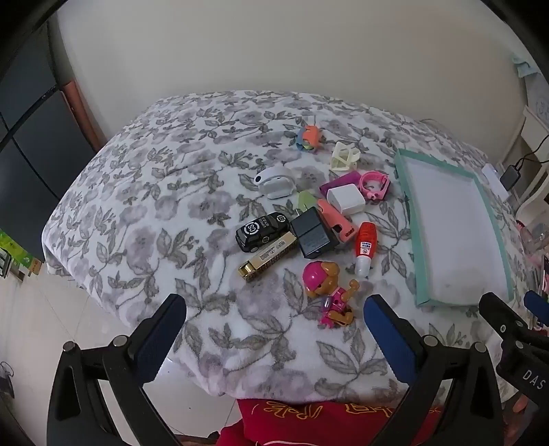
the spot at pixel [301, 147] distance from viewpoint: 379 mm
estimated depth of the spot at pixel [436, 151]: 380 mm
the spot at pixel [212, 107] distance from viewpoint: 517 mm
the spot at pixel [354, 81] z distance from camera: 466 mm
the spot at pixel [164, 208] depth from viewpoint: 327 mm
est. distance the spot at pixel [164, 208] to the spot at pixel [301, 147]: 276 mm
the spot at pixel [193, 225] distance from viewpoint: 303 mm
